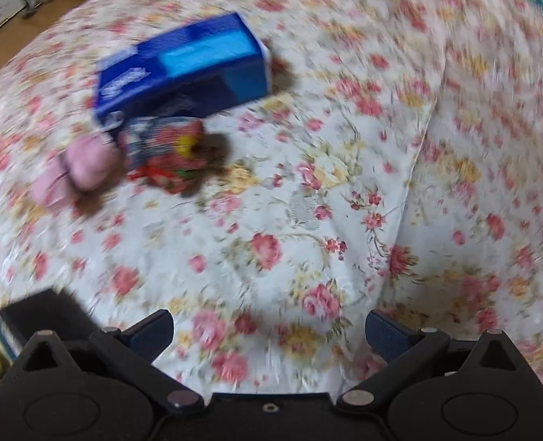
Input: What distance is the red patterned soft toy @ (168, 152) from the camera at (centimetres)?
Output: 20.1
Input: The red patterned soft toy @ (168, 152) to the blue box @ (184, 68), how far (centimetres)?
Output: 7.7
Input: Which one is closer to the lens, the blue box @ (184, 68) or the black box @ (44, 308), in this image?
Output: black box
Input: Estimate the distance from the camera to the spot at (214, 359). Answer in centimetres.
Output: 19.0
